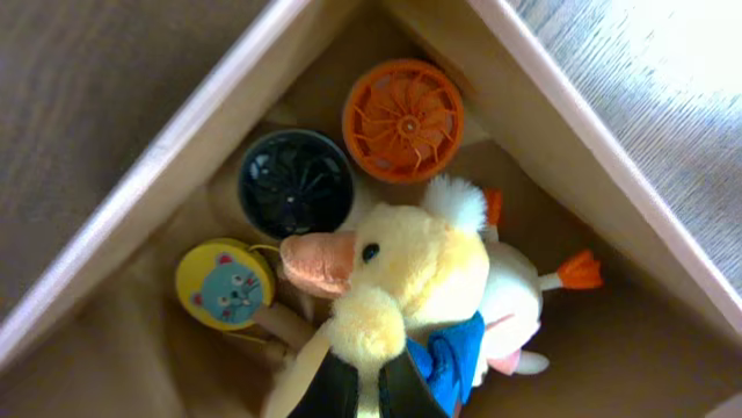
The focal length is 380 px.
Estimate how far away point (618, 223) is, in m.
0.12
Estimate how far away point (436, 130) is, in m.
0.16
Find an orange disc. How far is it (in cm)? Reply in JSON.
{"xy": [405, 121], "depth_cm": 15.9}
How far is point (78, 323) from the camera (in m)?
0.15
